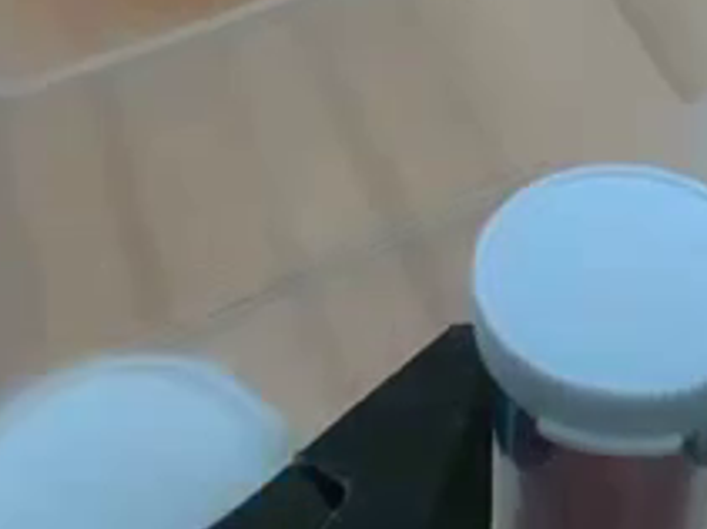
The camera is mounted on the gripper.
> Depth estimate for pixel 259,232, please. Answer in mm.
177 mm, roughly.
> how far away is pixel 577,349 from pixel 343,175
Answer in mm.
It comes to 100 mm.
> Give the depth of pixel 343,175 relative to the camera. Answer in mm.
Somewhere near 181 mm.
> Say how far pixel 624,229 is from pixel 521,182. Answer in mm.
They're about 86 mm apart.
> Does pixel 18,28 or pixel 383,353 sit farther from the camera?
Pixel 18,28 is the more distant one.
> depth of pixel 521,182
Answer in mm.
Pixel 521,182 sits about 177 mm away.
